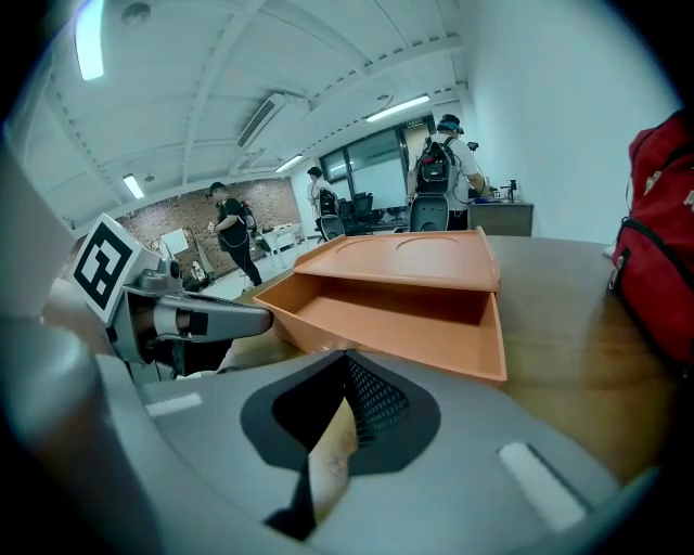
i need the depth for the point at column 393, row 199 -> 384.1 centimetres or so.
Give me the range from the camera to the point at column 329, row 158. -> 421.5 centimetres, roughly.
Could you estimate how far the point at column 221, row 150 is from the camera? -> It's about 247.3 centimetres away.
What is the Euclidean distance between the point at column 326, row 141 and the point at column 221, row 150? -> ~259.6 centimetres
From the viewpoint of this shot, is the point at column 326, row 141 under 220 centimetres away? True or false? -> False.
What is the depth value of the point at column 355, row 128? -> 321.0 centimetres or so.
